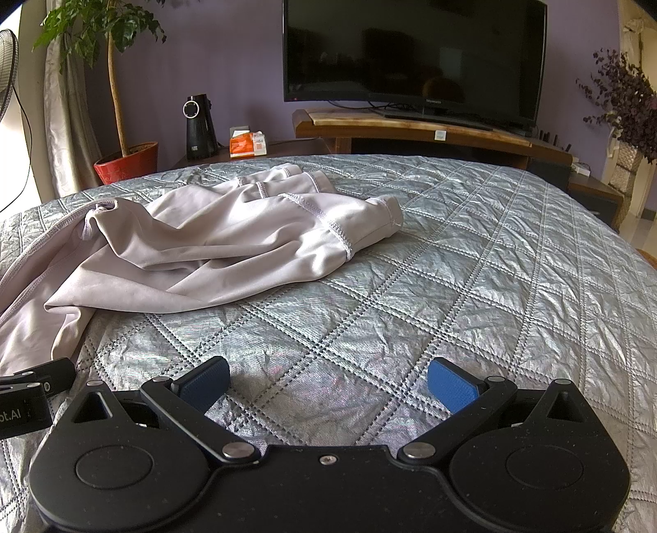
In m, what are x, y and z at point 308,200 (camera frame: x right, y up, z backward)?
(-0.016, 0.068, -0.206)

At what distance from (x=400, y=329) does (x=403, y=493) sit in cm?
11.4

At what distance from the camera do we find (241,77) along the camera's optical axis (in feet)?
2.587

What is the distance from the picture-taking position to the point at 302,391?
0.395ft

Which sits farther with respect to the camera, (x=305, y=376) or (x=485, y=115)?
(x=485, y=115)

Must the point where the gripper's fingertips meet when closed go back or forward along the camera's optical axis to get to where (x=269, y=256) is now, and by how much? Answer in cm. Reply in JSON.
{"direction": "forward", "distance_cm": 5.0}

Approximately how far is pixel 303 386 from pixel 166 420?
0.234 feet

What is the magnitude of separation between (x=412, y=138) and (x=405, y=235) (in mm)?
534

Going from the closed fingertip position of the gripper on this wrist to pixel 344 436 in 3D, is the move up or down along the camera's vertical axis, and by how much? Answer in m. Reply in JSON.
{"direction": "down", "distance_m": 0.033}

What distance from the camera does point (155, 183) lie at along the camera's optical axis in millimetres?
381

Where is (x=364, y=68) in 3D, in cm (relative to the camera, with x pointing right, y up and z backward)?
(11.0, 63.3, -56.6)

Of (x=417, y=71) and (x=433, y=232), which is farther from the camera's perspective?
(x=417, y=71)

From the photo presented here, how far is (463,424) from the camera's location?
0.062m

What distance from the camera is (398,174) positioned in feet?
1.239

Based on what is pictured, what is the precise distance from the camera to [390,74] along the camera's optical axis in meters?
0.579

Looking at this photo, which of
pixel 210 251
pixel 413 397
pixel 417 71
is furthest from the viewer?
pixel 417 71

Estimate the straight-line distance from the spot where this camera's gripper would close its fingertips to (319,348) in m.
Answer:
0.012

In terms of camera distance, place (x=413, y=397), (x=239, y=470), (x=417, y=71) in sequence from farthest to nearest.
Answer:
(x=417, y=71) → (x=413, y=397) → (x=239, y=470)

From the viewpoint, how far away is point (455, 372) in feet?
0.326

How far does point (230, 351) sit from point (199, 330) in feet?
0.097

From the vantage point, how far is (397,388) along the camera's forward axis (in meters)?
0.120

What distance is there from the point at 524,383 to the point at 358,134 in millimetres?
648

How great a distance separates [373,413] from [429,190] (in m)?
0.317

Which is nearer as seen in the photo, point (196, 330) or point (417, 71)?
point (196, 330)

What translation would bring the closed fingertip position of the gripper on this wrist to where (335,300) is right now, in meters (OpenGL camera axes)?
(0.005, 0.025, -0.040)

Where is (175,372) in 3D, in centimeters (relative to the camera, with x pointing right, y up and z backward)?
(-8.7, -5.2, -12.4)

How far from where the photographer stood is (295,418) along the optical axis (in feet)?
0.357
